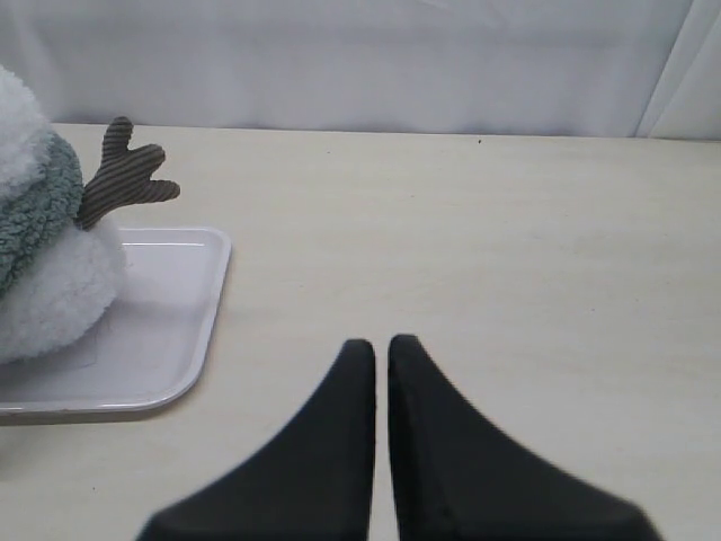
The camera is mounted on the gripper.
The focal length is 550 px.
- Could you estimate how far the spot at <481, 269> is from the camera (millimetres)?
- Approx. 481 millimetres.
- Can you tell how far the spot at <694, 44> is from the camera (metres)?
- Approx. 0.656 metres.
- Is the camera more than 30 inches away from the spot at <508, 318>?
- No.
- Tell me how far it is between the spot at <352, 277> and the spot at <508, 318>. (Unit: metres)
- Approx. 0.130 metres.
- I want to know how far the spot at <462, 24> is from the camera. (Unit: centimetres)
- Approx. 65.6 centimetres.
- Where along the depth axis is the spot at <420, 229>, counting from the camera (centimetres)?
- Approx. 53.4 centimetres.
